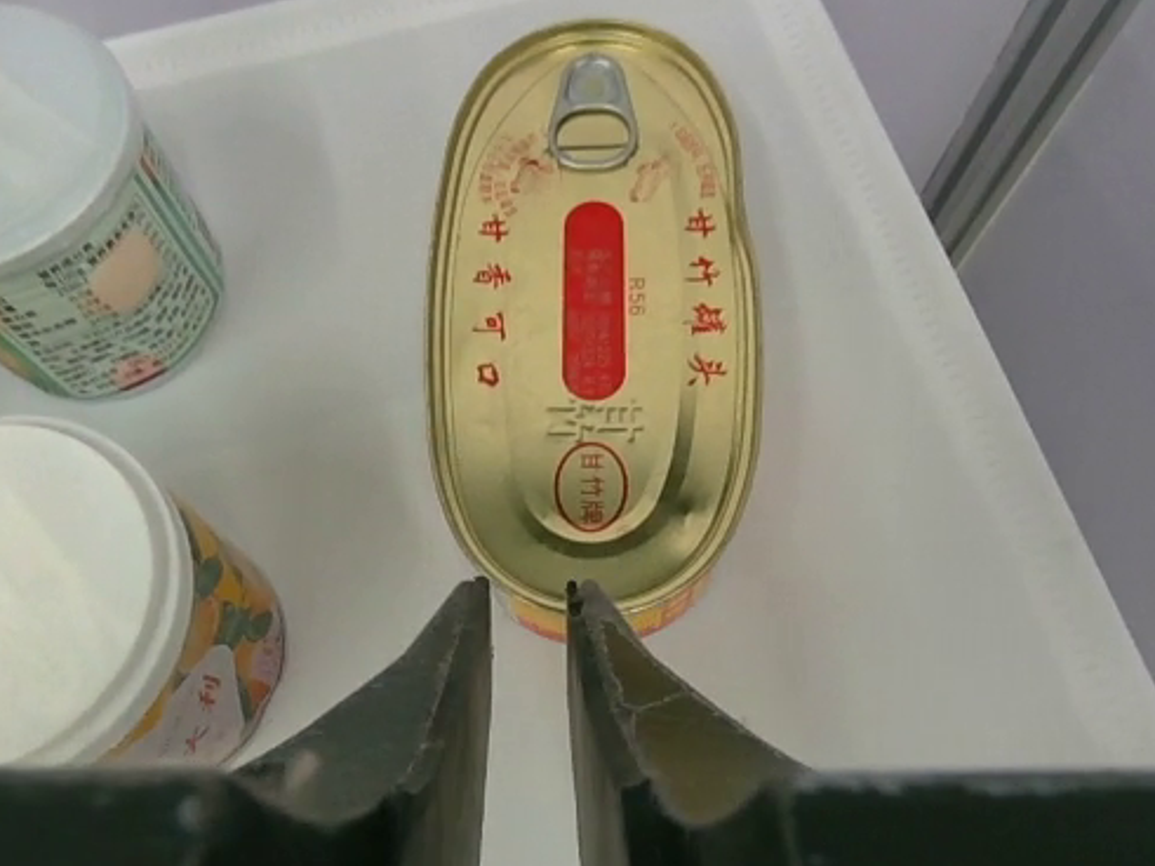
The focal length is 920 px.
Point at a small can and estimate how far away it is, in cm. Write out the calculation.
Position in the image: (593, 285)
Endpoints: (429, 330), (758, 330)
Size in the image = 758 − 429 = 329 px
True size ≈ 7.1 cm
Distance from the camera = focal length × true size / size in the image = 920 × 7.1 / 329 = 19.9 cm
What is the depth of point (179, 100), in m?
0.270
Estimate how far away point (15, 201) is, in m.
0.184
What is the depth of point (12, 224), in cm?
18.3
